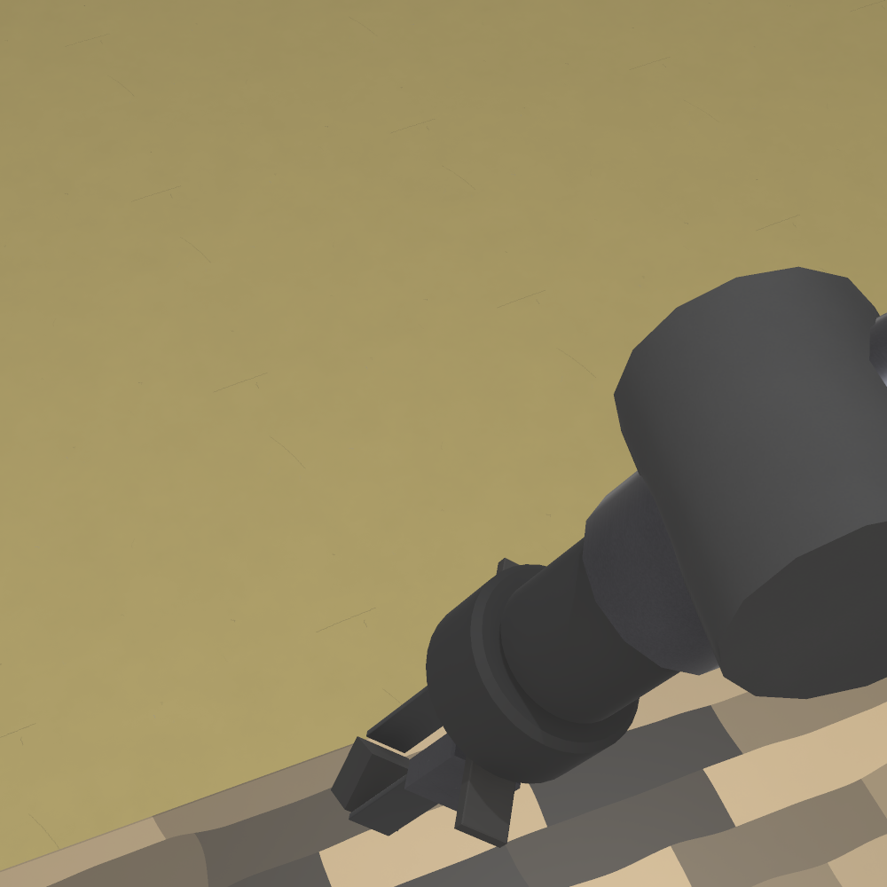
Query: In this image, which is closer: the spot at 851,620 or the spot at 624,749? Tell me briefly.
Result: The spot at 851,620 is nearer.
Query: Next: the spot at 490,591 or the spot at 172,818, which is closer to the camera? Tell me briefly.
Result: The spot at 490,591 is closest.
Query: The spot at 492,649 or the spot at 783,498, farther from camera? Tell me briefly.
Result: I'd go with the spot at 492,649.
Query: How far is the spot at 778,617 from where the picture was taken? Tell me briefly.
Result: Depth: 46.2 centimetres.
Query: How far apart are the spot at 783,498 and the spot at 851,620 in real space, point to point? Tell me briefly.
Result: The distance is about 5.0 centimetres.
